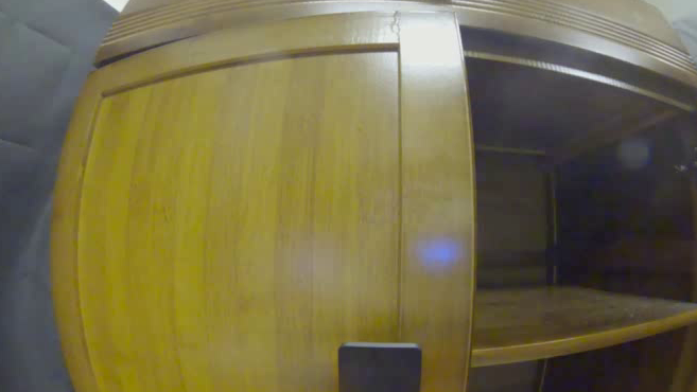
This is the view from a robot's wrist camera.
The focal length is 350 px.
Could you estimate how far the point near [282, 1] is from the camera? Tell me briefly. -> Around 8.3 centimetres.
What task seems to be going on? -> The gripper may be about to open or close a cabinet door, though the photo alone doesn't make it certain.
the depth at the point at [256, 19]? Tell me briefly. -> Looks like 8.3 centimetres.
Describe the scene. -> A wooden cabinet fills most of the view, with a yellowish-brown door panel on the left and a dark, open compartment with a shelf on the right. A dark grey surface is visible along the left edge. A black, flat-topped object sticks up at the bottom of the picture, and a bluish spot of light shows on the wood.
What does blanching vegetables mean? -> Boiling them briefly, then cooling them quickly.
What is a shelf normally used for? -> It is used for storing or displaying things.
